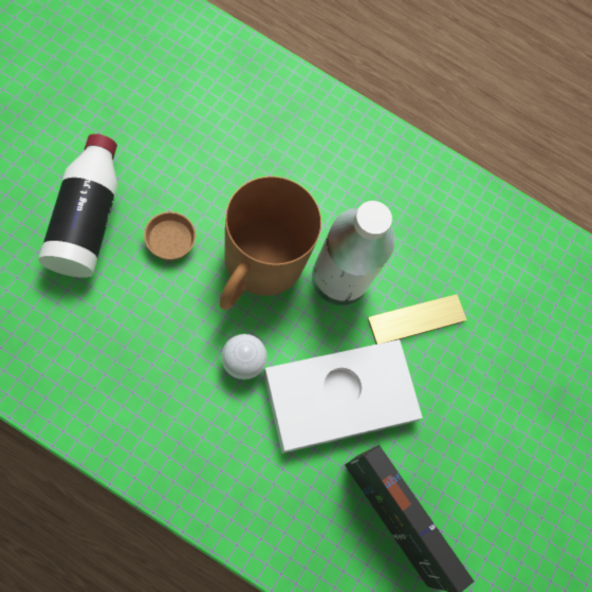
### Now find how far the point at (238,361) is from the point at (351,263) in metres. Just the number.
0.138

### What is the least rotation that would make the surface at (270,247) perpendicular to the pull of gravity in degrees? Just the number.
0

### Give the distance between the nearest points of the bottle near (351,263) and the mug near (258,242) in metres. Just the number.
0.007

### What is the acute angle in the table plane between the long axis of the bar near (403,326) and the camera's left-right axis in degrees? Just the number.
17

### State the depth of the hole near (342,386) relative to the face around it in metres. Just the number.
0.012

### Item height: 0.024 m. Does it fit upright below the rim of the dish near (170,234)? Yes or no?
no

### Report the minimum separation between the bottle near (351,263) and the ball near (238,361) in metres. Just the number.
0.083

